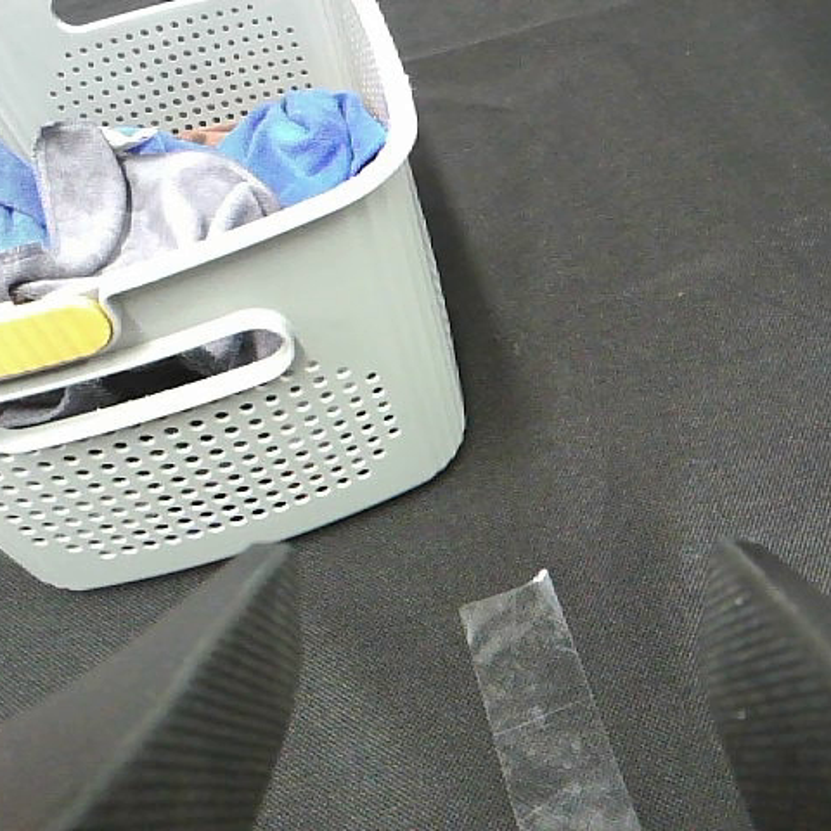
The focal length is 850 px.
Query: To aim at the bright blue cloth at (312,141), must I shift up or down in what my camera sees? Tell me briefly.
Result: In the picture, up.
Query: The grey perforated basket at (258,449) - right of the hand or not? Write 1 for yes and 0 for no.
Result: 0
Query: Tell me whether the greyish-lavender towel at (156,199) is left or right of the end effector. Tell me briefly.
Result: Left, judging by the image.
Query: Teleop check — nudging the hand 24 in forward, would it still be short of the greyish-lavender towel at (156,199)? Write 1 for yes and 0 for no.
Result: 0
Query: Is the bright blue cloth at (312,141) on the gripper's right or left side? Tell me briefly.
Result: I'd say left.
